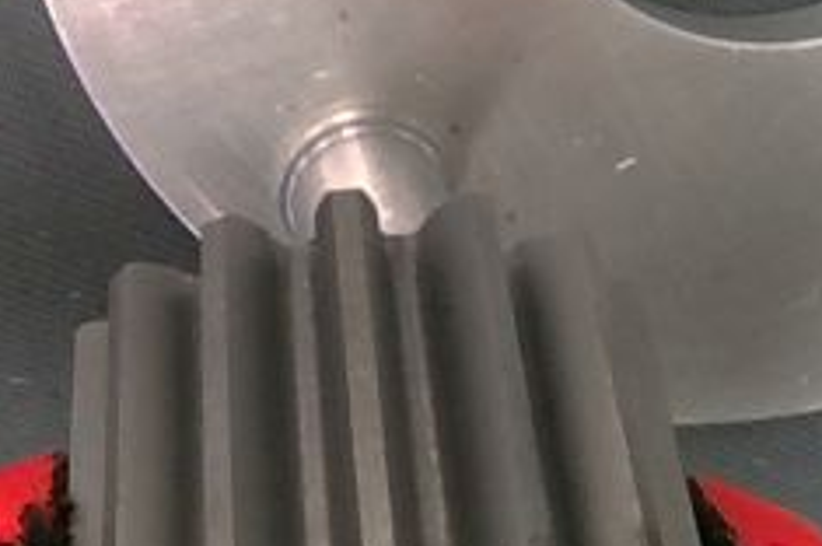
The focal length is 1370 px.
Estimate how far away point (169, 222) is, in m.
0.136
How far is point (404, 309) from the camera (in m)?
0.087
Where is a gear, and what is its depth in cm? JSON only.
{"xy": [386, 523], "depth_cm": 7.6}
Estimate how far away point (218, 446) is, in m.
0.081
